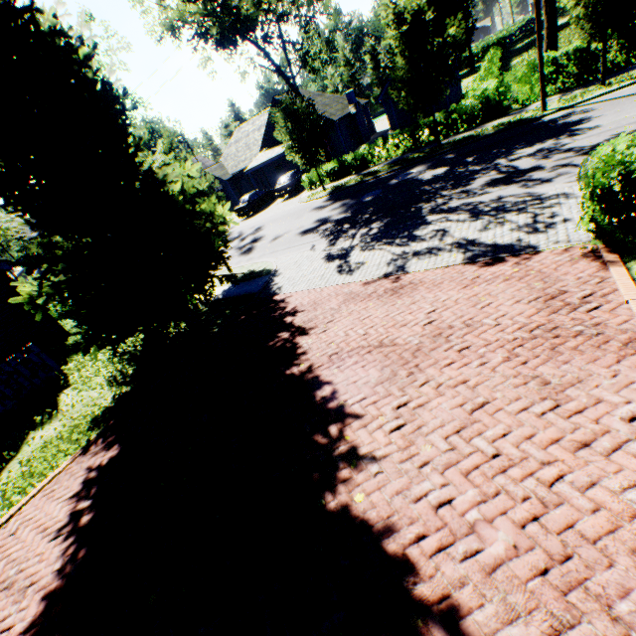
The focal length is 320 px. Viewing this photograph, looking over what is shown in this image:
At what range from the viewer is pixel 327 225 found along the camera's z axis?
16.0 meters

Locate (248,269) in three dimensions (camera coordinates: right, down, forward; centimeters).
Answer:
(-333, -233, 1535)

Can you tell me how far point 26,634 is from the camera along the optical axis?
3.87 meters

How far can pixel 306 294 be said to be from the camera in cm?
1043

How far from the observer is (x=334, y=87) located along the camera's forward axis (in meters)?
68.1

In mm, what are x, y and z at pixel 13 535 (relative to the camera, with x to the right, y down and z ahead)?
(-5339, 3806, 5574)

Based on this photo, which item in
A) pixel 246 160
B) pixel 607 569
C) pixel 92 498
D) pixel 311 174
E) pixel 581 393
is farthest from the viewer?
pixel 246 160

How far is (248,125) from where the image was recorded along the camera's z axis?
3950 centimetres

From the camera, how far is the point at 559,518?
9.27 feet

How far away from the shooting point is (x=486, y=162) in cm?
1325

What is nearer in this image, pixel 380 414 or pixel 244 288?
pixel 380 414

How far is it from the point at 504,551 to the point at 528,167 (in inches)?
484

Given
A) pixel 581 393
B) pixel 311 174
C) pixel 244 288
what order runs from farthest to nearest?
1. pixel 311 174
2. pixel 244 288
3. pixel 581 393

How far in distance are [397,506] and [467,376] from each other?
2.20m

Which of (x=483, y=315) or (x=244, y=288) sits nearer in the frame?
(x=483, y=315)

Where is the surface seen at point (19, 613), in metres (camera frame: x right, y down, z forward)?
(-3.90, 3.86, 4.16)

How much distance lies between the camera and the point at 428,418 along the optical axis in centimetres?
430

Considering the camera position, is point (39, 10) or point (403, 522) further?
point (39, 10)

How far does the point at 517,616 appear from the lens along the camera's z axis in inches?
94.7

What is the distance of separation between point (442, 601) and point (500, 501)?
105 centimetres

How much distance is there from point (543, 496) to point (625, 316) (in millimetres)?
3240

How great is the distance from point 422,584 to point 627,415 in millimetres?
2756

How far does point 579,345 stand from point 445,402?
203cm
